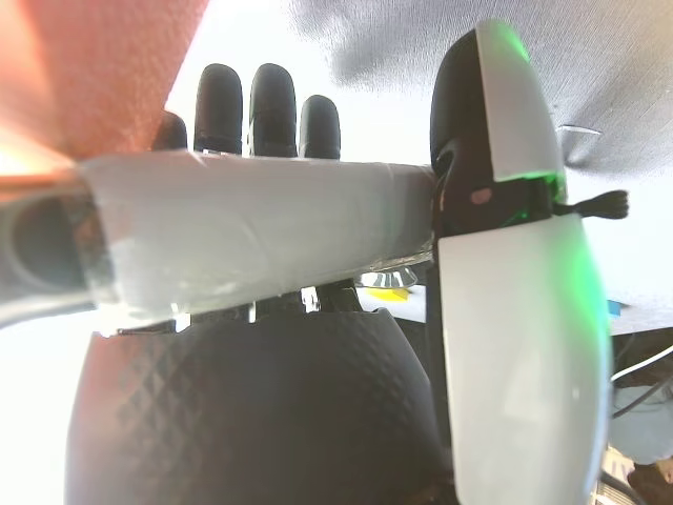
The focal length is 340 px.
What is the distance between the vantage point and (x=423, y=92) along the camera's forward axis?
0.139 meters

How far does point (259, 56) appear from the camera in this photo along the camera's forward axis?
0.456ft
